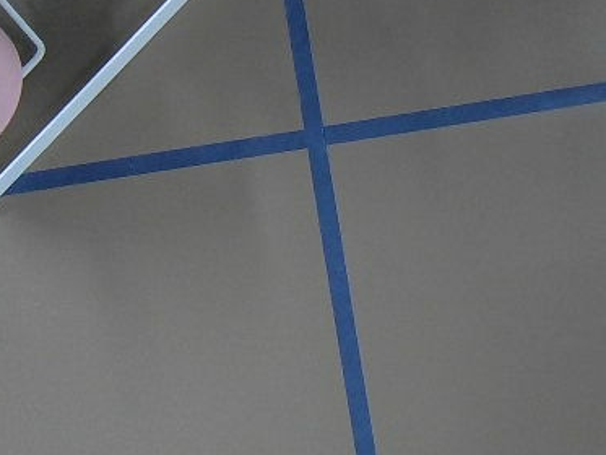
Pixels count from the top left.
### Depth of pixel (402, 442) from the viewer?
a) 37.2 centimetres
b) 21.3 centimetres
a

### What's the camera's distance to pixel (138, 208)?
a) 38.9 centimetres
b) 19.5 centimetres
a

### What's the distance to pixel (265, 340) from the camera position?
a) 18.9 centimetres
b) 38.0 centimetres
b

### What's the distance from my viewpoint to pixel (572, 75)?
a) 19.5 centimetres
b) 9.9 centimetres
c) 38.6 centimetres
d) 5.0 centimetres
c

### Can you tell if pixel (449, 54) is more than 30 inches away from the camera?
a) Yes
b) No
b

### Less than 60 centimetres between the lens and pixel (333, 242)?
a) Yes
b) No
a

